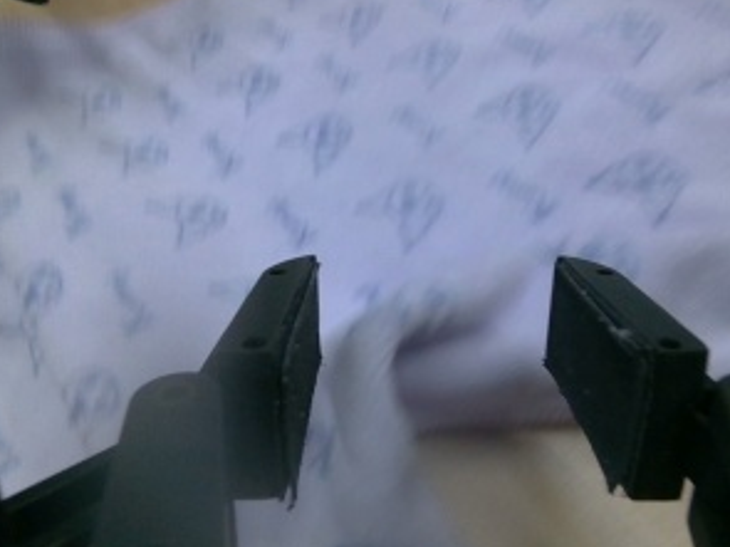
What's the length of the vector from the surface at (377, 409) to the surface at (528, 327)? Answer: About 5.0 cm.
What's the length of the vector from the surface at (102, 473) to the surface at (439, 434)? Answer: About 11.4 cm.
What's the length of the vector from the surface at (419, 144) to the surface at (102, 436)? Answer: About 14.4 cm.
depth of the surface at (439, 434) Answer: About 16.2 cm.
